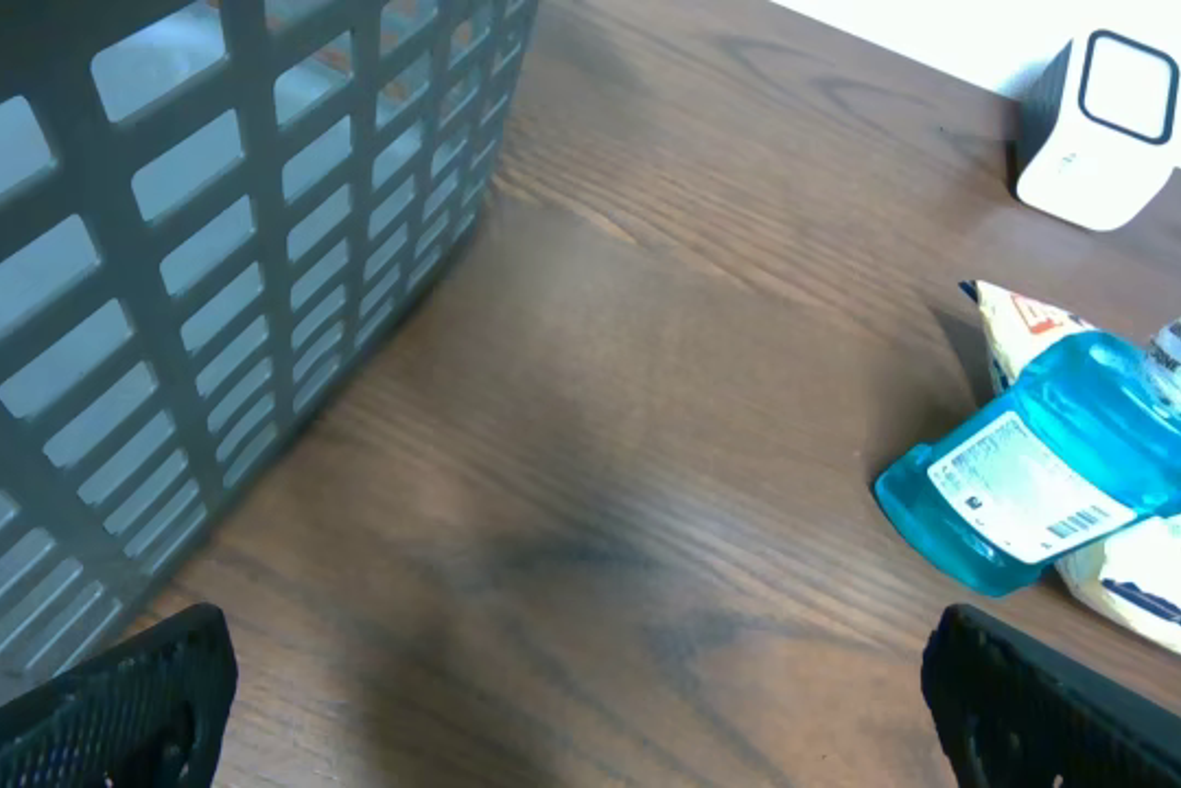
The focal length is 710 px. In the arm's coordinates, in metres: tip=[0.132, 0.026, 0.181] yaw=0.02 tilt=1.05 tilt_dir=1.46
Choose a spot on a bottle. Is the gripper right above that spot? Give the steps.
Bottle: pixel (1105, 445)
Spot straight below the gripper: (452, 778)
Offset right in the picture ≈ 0.216 m
Offset up in the picture ≈ 0.102 m
Picture right, in the arm's axes = (cos(yaw), sin(yaw)) = (cos(0.02), sin(0.02)) = (1.000, 0.020)
Picture up, in the arm's axes = (-sin(yaw), cos(yaw)) = (-0.020, 1.000)
Move = offset right × picture right + offset up × picture up = 0.216 × (1.000, 0.020) + 0.102 × (-0.020, 1.000) = (0.214, 0.106) m
Goal = tip + move = (0.132, 0.026) + (0.214, 0.106) = (0.346, 0.132) m
Distance to move = √(0.214² + 0.106²) = 0.239 m
Lined up (within 0.02 m)? 0.239 ≥ 0.02, so no
